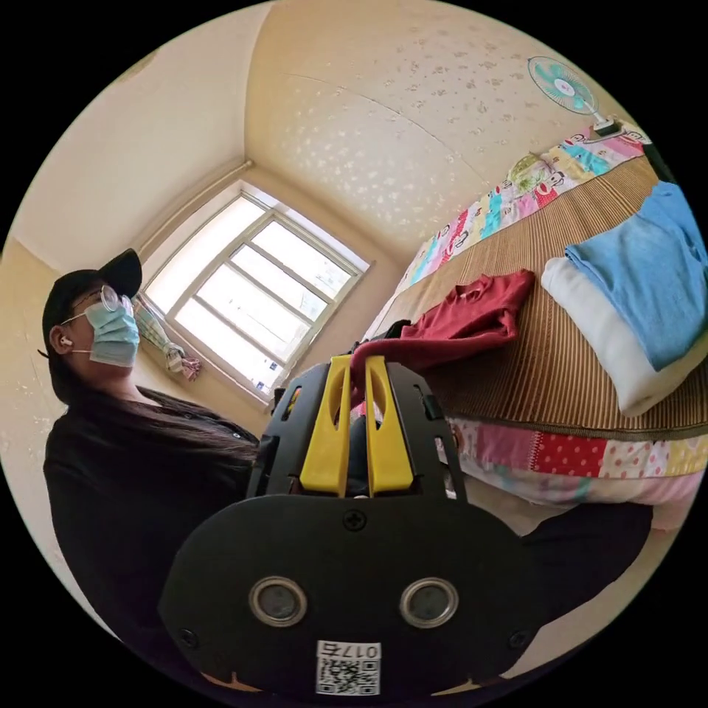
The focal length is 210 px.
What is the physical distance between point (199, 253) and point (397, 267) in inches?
99.84

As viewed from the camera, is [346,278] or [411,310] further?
[346,278]

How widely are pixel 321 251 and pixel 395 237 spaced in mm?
925

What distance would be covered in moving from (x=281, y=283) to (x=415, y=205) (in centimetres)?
168.9

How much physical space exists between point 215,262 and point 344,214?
1668 mm

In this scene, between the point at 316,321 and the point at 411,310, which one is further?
the point at 316,321

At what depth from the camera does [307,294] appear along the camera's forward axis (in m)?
2.311

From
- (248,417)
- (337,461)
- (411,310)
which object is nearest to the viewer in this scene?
(337,461)

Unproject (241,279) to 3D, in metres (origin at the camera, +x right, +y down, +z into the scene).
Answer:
(-1.315, -0.960, 2.093)

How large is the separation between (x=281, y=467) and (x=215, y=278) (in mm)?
2725

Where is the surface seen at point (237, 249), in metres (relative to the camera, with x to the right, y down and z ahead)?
(-1.441, -1.375, 2.088)

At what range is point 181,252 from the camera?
6.104 feet

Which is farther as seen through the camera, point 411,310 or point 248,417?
point 248,417

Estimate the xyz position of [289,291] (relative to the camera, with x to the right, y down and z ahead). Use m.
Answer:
(-0.752, -0.811, 2.253)

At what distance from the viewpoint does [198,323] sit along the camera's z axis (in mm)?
1909

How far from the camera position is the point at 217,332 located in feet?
6.462

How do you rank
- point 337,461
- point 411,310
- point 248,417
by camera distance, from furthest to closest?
point 248,417, point 411,310, point 337,461

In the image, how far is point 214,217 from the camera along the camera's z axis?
1.995 metres

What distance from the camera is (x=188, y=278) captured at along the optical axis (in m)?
1.907

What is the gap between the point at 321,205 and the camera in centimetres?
216.8

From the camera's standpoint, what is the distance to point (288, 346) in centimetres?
221.8

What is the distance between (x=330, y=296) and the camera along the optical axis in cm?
240.0

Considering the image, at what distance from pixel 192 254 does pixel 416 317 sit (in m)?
2.753
